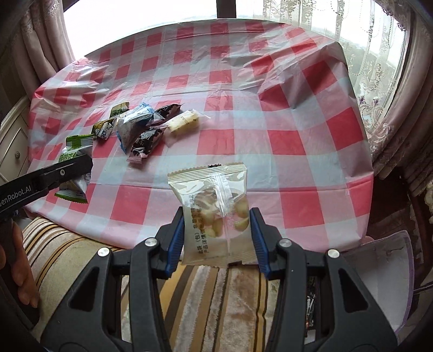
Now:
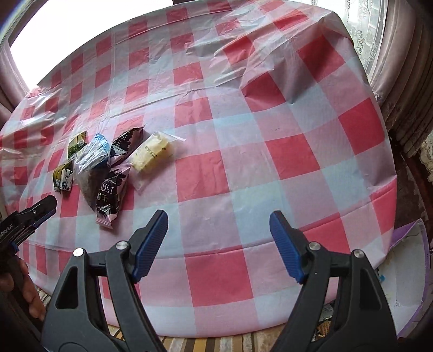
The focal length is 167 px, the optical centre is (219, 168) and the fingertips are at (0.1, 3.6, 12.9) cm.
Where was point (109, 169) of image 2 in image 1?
[148, 127]
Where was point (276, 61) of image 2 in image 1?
[287, 76]
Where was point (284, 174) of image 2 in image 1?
[276, 152]
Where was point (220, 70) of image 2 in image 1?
[245, 78]
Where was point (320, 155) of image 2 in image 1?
[308, 146]
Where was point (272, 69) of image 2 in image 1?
[283, 82]
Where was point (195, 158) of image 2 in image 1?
[215, 131]
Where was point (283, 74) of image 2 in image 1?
[290, 87]
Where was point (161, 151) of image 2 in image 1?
[192, 121]
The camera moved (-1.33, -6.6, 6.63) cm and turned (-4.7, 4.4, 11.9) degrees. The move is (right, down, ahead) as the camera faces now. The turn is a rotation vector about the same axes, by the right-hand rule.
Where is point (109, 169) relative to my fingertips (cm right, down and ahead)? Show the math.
Match in image 1: (148, 127)
Lens distortion: too large to triangulate
Depth: about 18.8 cm
Right of the camera: about -14.7 cm
Down from the camera: about 0.1 cm
Offset = (right, down, depth) - fingertips = (-14.7, 0.1, 18.8) - (0.1, 3.6, 12.9) = (-14.8, -3.5, 5.9) cm
Between the fingers? no
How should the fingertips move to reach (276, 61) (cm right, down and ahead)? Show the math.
Match in image 1: (287, 76)
Lens distortion: large, but it mostly cancels out here
Corrected for the turn = (287, 76) rotated by (4.7, -4.4, -11.9) degrees = (254, 48)
Disparity in x = 254 - 276 = -22 px
Pixels from centre = 254 - 219 = 35 px
Depth = (focal length * move right - pixels from centre * move ahead) / disparity = (167 * (-1.33) - 35 * 6.63) / (-22) = (-222.11 - 232.05) / (-22) = -454.16 / (-22) = 20.6 cm
Right of the camera: about 8.8 cm
Down from the camera: about -16.3 cm
Offset = (right, down, depth) - fingertips = (8.8, -16.3, 20.6) - (0.1, 3.6, 12.9) = (8.7, -19.9, 7.7) cm
Between the fingers? no
